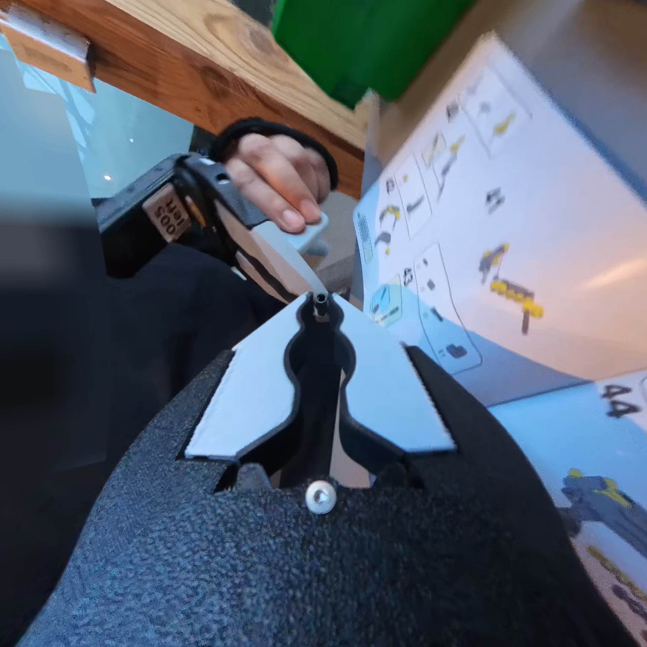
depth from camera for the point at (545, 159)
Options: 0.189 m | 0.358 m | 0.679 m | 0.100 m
0.100 m
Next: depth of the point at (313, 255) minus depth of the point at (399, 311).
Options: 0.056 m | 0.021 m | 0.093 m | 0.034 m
0.056 m
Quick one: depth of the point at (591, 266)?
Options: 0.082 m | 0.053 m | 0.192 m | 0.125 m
0.082 m
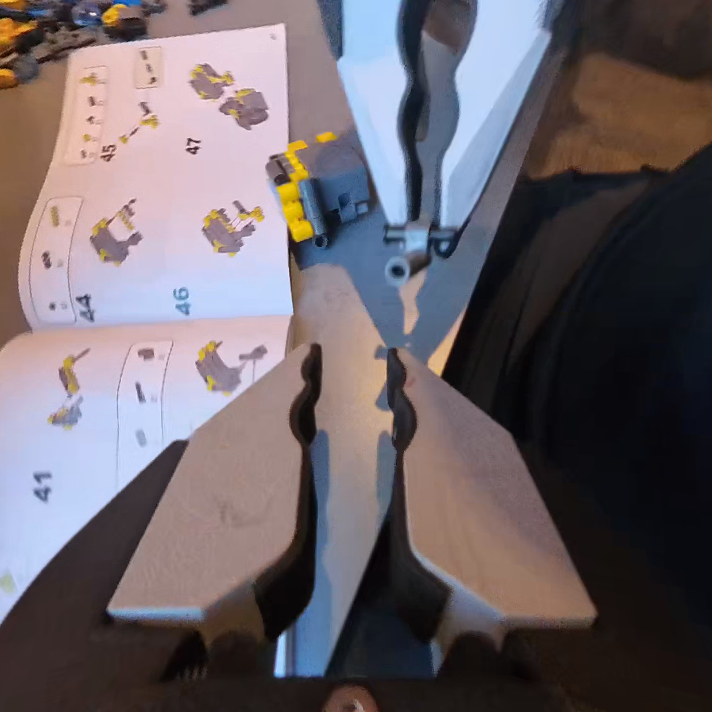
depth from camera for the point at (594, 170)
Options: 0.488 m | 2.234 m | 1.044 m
1.044 m
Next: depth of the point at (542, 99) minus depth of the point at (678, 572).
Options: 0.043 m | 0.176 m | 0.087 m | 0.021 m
0.087 m
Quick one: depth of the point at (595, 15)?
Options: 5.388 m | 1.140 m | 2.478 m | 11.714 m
1.140 m
